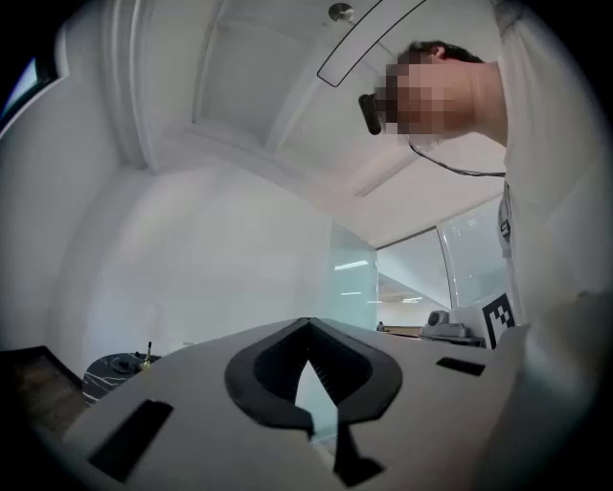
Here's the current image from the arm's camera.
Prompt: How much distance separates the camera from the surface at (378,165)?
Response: 2.03 meters.

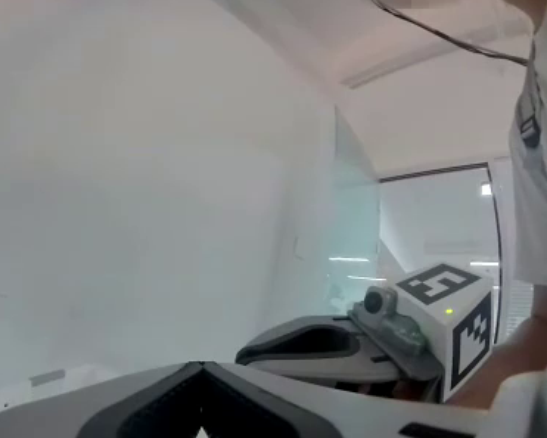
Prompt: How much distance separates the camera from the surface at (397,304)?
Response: 0.17 meters.

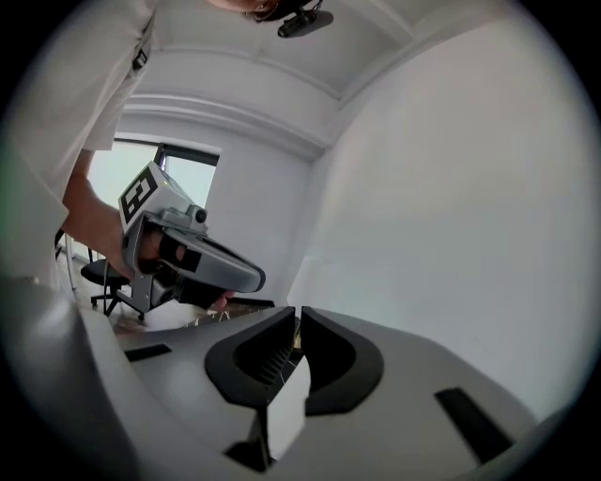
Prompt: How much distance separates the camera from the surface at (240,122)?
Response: 1.05 meters.

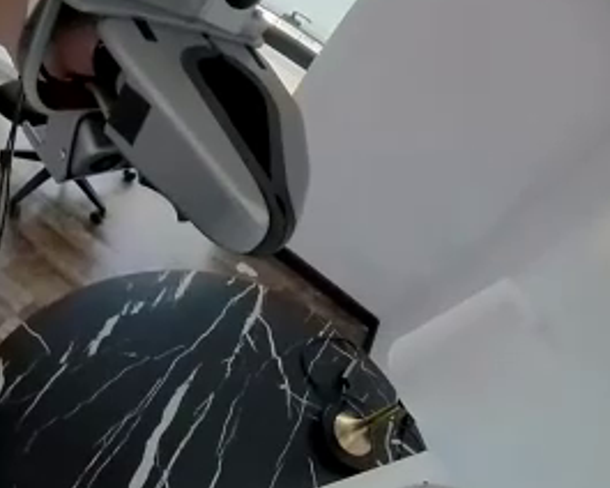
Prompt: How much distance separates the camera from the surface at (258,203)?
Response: 0.12 meters.

